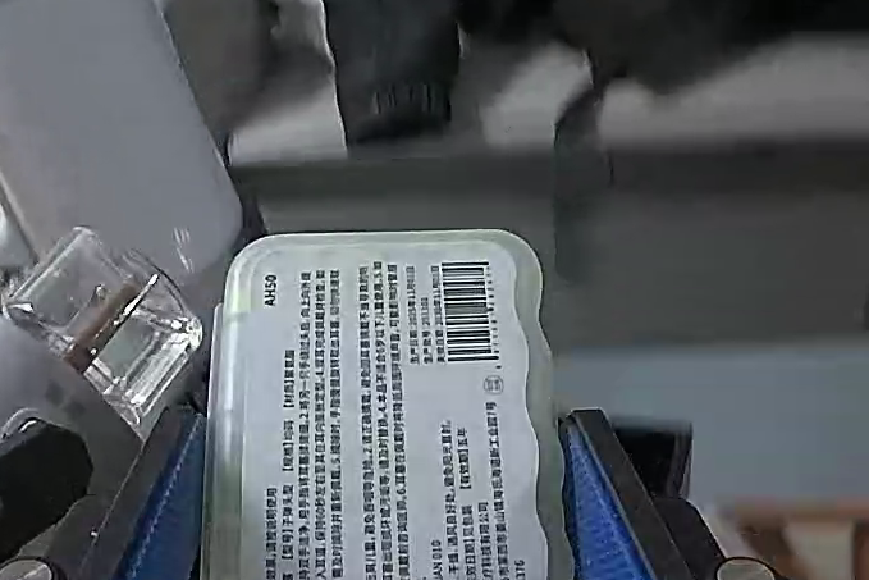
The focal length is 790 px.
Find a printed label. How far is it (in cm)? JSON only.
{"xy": [392, 546], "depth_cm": 10.2}
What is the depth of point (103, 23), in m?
0.408
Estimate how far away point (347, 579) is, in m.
0.099
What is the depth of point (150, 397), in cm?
15.2
